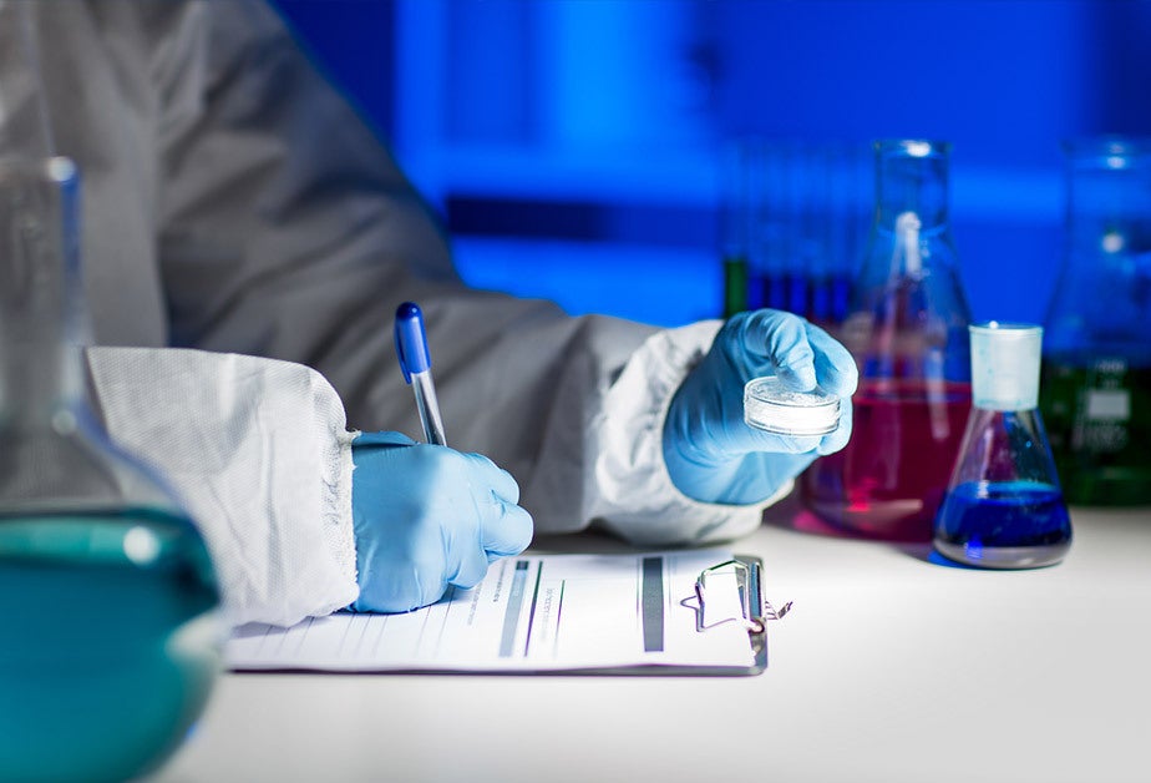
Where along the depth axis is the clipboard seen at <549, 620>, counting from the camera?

99.4 centimeters

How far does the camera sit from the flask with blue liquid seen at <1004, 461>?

107.7 centimeters

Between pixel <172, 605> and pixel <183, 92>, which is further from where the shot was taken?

pixel <183, 92>

